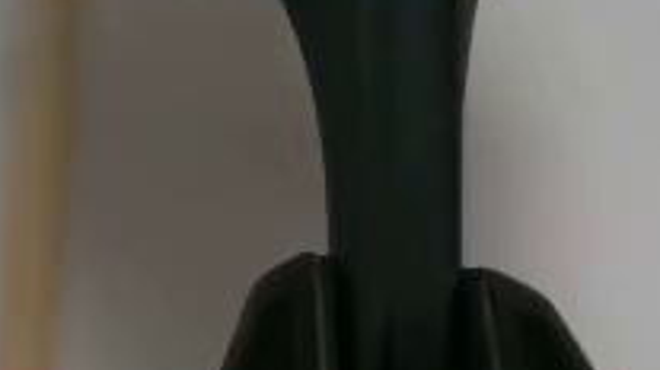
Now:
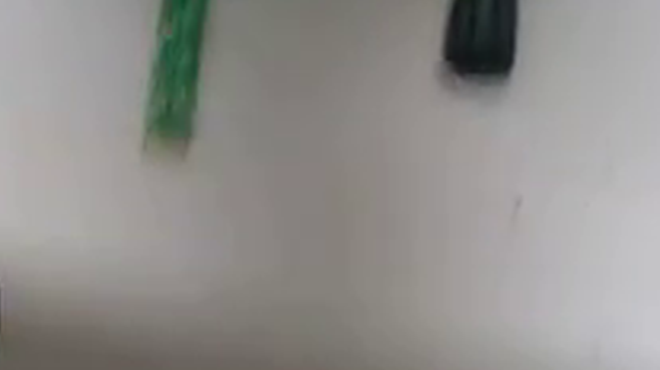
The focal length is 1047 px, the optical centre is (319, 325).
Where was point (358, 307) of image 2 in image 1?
out of view
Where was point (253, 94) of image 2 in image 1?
out of view
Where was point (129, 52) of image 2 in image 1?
out of view
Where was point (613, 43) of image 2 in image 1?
out of view
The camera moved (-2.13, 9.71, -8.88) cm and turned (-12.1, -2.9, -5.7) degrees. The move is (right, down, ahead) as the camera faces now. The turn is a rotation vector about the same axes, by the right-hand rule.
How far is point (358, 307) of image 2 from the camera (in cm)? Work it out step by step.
Same point in image 1: out of view, so can't triangulate
Depth by eye ≈ 34.7 cm
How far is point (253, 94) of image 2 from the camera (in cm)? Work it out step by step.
Same point in image 1: out of view, so can't triangulate
Depth by eye ≈ 34.5 cm
